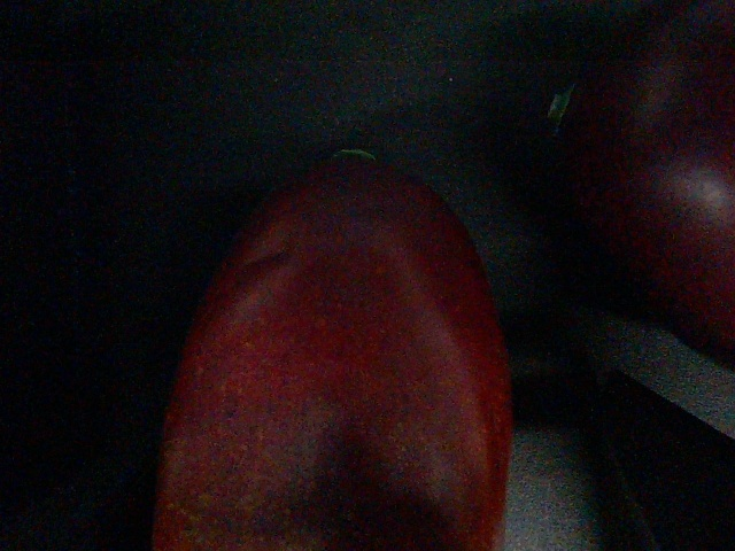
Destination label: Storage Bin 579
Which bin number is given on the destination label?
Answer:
The destination label gives bin number 579.
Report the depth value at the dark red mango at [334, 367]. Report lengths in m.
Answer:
0.062 metres
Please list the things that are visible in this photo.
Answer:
The photo shows two smooth, dark reddish objects resembling fruit, a dark angular shape at the lower right, and patches of a grey surface.
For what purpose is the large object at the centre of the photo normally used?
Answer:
Eating as food
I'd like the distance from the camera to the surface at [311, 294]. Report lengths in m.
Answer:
0.065 metres
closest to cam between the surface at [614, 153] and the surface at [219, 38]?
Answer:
The surface at [614, 153]
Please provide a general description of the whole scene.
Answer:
The scene is very dimly lit and grainy, with much of the background lost in shadow. A smooth, elongated, dark red object resembling a fruit fills the centre, and a rounder, purplish one is partly visible at the right edge. Patches of a grey surface and a dark angular shape appear at the lower right.
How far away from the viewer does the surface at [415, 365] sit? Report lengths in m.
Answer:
0.063 metres
